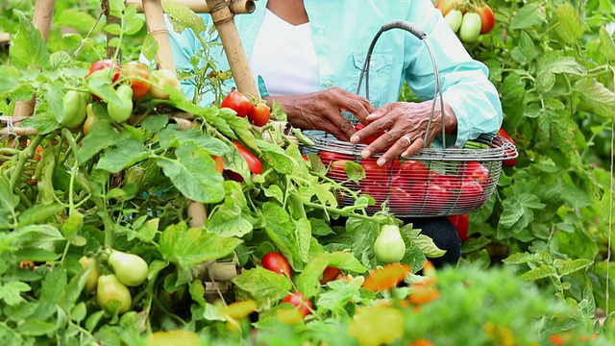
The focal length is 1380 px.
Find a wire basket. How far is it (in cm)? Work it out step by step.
Position in the image: (420, 170)
Edges: (307, 135), (497, 180)
Size in the image = sqrt((497 - 307)**2 + (180 - 135)**2) = 195 px
Real size ~ 34.9 cm
Depth = focal length * real size / size in the image = 1380 * 34.9 / 195 = 247.0 cm
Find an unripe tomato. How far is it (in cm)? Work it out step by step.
Position in the image: (128, 267)
Edges: (110, 255), (144, 280)
Size in the image = sqrt((144 - 110)**2 + (280 - 255)**2) = 42 px
Real size ~ 6.0 cm
Depth = focal length * real size / size in the image = 1380 * 6.0 / 42 = 197.1 cm
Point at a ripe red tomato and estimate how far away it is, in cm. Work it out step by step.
Position in the image: (137, 78)
Edges: (132, 61), (144, 96)
Size in the image = sqrt((144 - 132)**2 + (96 - 61)**2) = 37 px
Real size ~ 5.4 cm
Depth = focal length * real size / size in the image = 1380 * 5.4 / 37 = 201.4 cm
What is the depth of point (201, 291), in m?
2.00
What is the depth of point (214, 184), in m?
1.97
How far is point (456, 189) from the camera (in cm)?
246.9
